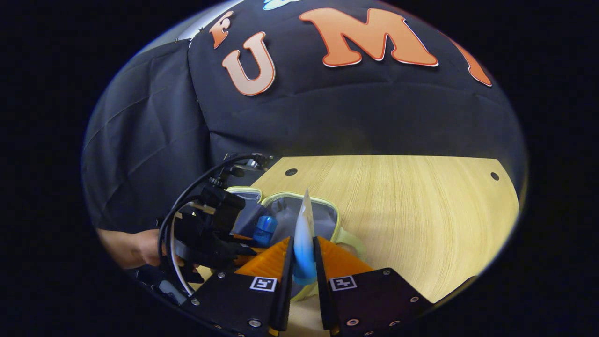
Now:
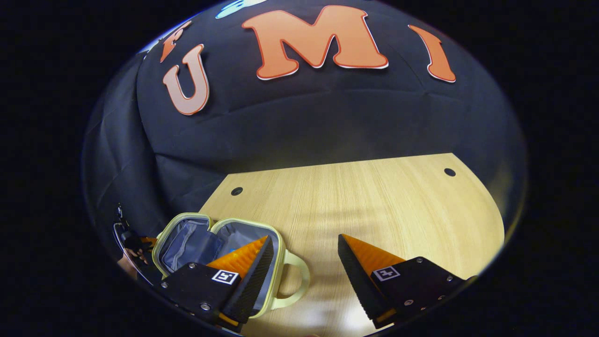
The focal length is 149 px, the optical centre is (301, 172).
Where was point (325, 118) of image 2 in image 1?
[387, 107]
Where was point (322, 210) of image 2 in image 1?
[378, 196]
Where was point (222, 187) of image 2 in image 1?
[276, 167]
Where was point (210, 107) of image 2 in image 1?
[274, 89]
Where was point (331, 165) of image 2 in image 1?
[388, 157]
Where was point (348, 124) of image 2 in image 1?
[407, 115]
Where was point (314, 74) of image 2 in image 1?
[375, 66]
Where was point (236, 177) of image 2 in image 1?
[291, 159]
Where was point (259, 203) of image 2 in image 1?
[314, 184]
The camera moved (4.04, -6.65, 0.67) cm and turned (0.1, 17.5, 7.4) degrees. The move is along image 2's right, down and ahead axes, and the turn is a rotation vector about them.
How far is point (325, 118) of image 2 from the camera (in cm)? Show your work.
In image 1: (387, 107)
Lens distortion: too large to triangulate
Depth ≈ 41.9 cm
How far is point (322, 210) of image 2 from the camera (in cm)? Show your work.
In image 1: (378, 196)
Lens distortion: too large to triangulate
Depth ≈ 40.1 cm
